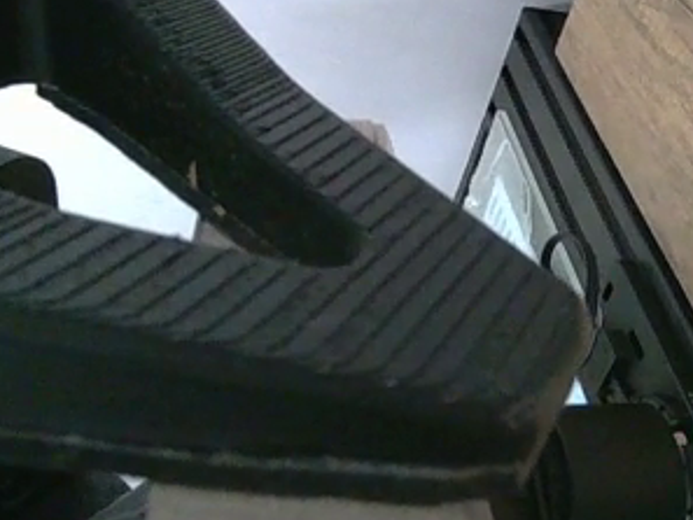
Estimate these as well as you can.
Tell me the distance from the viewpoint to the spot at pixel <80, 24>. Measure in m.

about 0.084 m

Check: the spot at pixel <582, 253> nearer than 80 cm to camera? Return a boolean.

true

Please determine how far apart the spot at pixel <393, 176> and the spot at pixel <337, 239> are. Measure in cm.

about 0.7 cm

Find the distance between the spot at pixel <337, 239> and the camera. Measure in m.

about 0.062 m

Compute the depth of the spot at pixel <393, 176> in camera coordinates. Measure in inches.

about 2.6 in

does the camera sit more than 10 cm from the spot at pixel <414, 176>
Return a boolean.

false

